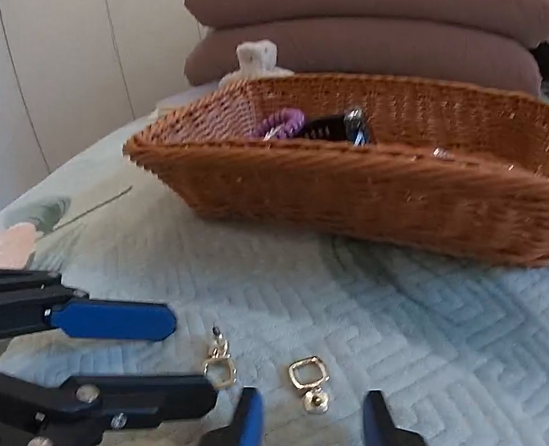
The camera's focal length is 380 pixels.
<question>Guess how far the point at (226,265) is from the lens. (Unit: inches) Roughly is fine. Tell me briefly.</question>
<answer>Maybe 8 inches.</answer>
<question>Which is the closer of the two, the point at (459,142) or the point at (89,319)? Tell me briefly.</question>
<answer>Should be the point at (89,319).</answer>
<question>Check whether the point at (187,165) lies at a greater depth than the point at (494,170). (yes/no)</question>
<answer>yes</answer>
